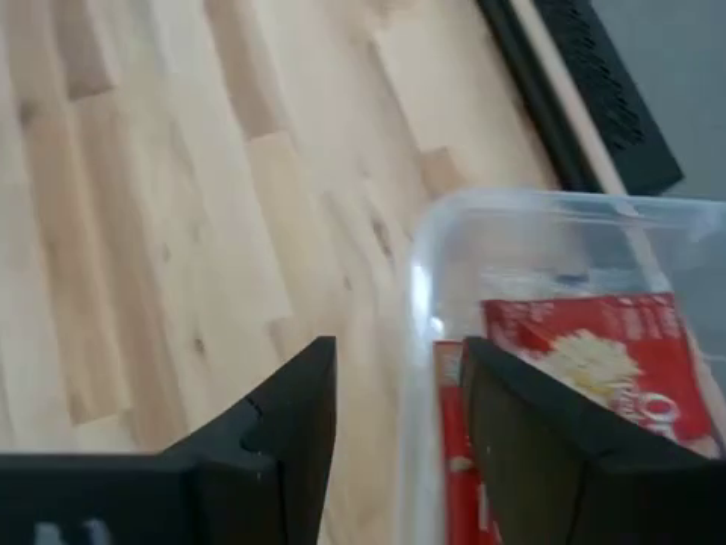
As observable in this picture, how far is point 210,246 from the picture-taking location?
354mm

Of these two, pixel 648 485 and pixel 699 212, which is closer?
pixel 648 485

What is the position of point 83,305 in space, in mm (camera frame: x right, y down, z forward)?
(-200, 23, 344)

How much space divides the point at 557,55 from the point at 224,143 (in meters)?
0.27

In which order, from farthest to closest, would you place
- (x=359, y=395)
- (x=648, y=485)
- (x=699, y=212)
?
(x=359, y=395)
(x=699, y=212)
(x=648, y=485)

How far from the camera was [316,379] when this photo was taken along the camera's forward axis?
8.2cm

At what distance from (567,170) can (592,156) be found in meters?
0.02

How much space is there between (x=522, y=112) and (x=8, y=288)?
1.331 ft

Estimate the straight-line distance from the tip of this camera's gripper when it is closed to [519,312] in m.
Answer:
0.17

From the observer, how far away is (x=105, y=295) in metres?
0.34

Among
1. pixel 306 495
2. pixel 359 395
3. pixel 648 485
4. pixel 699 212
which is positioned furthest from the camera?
pixel 359 395

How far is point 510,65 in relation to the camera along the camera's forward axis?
386mm

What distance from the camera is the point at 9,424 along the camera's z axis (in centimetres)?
32.2

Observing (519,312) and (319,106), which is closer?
(519,312)

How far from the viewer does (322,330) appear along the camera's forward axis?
1.103ft

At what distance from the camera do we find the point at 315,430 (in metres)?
0.08

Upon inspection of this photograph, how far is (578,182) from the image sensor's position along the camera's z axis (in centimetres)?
35.4

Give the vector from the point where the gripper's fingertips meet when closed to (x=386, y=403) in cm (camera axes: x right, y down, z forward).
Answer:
(0.7, 6.7, 21.3)

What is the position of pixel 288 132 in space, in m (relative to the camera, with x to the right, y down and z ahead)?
(-0.058, -0.108, 0.378)

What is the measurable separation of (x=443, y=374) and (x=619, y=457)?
0.16 meters

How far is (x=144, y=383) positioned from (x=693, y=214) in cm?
33.0

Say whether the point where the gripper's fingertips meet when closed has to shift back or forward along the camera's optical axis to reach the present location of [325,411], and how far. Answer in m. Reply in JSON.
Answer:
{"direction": "back", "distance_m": 0.023}

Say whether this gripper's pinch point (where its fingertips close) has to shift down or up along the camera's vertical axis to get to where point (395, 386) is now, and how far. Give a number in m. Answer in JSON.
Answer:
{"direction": "down", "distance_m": 0.057}

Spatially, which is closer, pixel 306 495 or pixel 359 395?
pixel 306 495

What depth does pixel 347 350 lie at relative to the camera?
332mm

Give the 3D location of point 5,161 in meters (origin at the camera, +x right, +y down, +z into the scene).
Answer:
(-0.285, -0.088, 0.378)

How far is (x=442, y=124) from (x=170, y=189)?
213 millimetres
